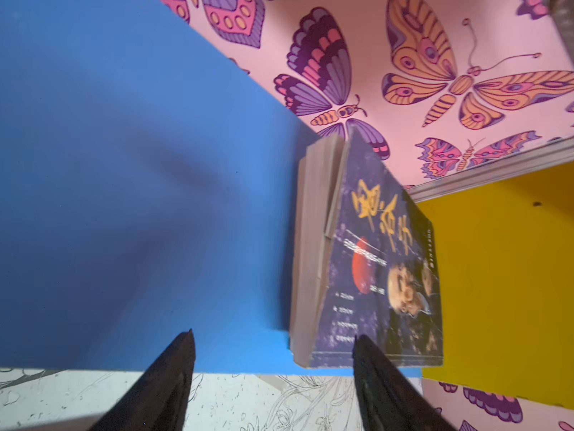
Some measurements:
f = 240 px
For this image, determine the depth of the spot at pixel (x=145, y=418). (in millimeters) 60 millimeters
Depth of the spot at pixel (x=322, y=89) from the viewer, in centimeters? 43.4 centimeters
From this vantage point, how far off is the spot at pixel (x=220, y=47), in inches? 14.4 inches
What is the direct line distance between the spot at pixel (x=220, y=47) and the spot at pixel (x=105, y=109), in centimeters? 31.3 centimeters
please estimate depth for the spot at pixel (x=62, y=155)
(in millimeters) 103 millimeters
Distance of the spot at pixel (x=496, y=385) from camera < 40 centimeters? Yes
